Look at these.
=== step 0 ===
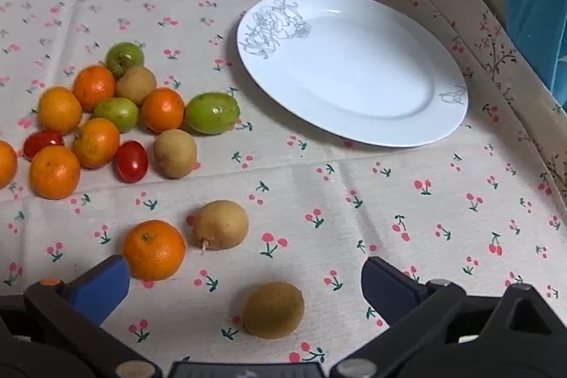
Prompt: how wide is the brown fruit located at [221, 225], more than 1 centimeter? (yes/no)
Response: yes

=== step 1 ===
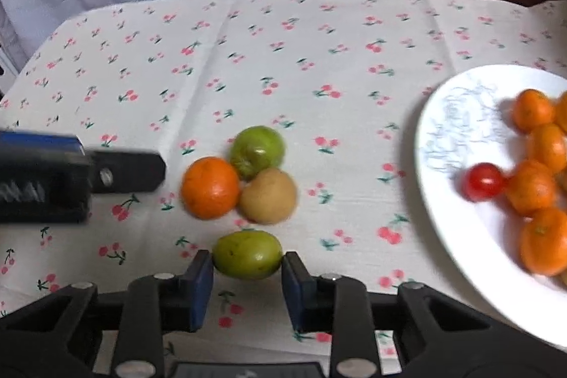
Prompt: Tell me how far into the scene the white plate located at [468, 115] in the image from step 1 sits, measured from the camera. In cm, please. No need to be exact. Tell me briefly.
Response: About 21 centimeters.

